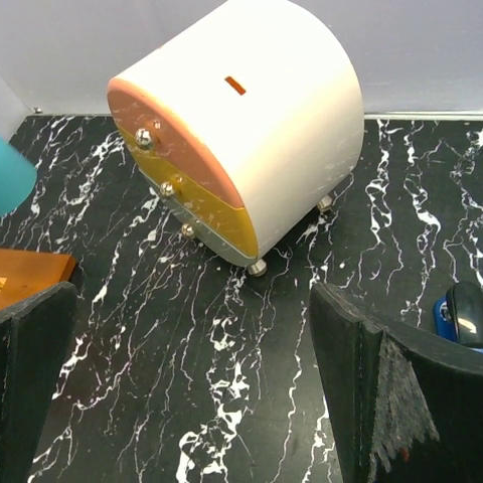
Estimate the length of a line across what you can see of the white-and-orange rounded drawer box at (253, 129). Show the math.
Real span ≈ 22.4 cm
Edges: (160, 193), (352, 64)
Span in the image = √((352 − 160)² + (193 − 64)²) = 231 px
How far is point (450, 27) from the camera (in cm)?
48.7
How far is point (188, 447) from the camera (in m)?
0.414
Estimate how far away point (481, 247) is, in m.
0.446
